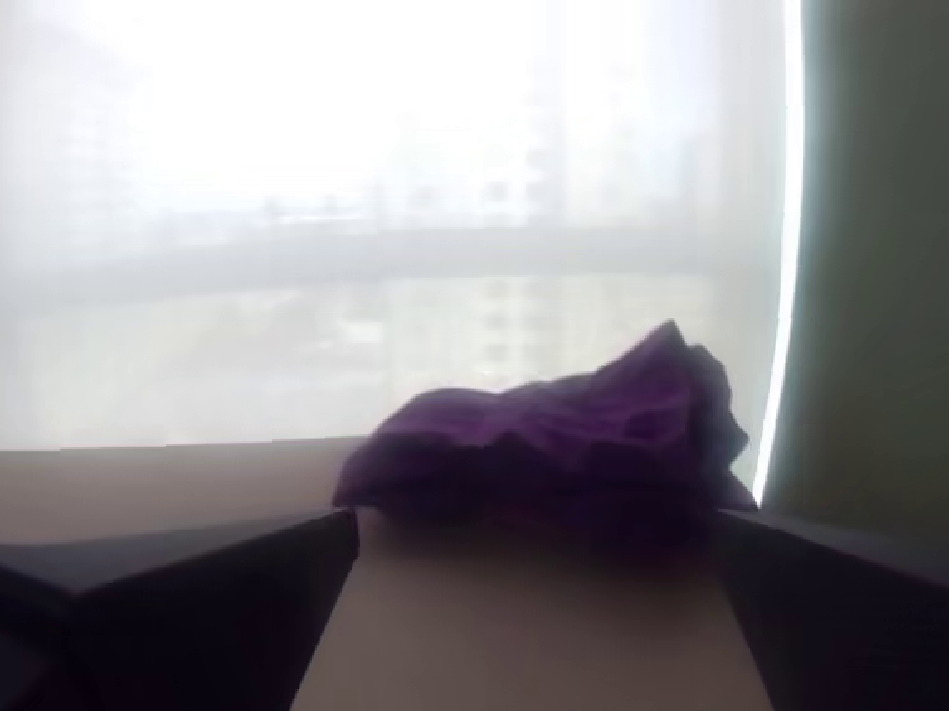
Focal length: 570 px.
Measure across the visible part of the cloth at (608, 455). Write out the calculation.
True span: about 25.5 cm
Edges: (394, 518), (733, 419)
Span in pixels = sqrt((733 - 394)^2 + (518 - 419)^2) = 353 px
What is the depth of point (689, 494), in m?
0.349
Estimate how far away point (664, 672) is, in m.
0.270
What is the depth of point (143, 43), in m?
0.543
